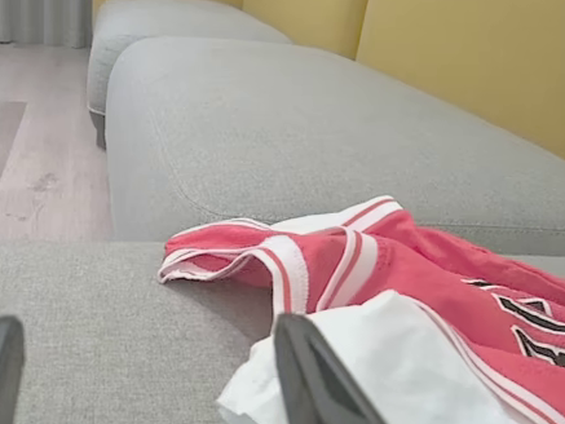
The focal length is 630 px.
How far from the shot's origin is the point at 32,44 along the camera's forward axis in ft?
11.141

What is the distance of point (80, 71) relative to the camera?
9.184ft

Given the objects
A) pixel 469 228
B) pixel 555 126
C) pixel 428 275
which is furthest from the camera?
pixel 555 126

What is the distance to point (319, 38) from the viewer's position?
187.8 cm

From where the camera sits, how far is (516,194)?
723 mm

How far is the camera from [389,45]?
153.8cm

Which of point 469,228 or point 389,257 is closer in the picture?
point 389,257

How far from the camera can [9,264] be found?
14.18 inches

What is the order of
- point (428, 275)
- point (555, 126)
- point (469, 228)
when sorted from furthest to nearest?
point (555, 126), point (469, 228), point (428, 275)

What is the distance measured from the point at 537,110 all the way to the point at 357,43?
29.69 inches

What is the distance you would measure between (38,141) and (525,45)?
1.279m

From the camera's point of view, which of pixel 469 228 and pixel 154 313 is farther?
pixel 469 228

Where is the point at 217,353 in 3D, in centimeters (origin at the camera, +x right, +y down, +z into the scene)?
(-2.9, 6.6, 29.2)

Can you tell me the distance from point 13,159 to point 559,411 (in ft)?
5.318

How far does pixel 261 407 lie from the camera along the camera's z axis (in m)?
0.200

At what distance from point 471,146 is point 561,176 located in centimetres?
10.4

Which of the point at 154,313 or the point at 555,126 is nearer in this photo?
the point at 154,313

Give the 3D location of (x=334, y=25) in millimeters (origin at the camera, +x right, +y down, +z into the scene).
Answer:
(125, -483, 1786)

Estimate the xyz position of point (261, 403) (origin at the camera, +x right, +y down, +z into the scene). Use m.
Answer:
(-0.006, 0.062, 0.201)

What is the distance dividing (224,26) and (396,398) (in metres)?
1.783

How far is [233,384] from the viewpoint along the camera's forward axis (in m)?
0.212

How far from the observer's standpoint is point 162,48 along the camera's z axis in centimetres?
135.9

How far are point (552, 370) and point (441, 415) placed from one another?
2.84 inches
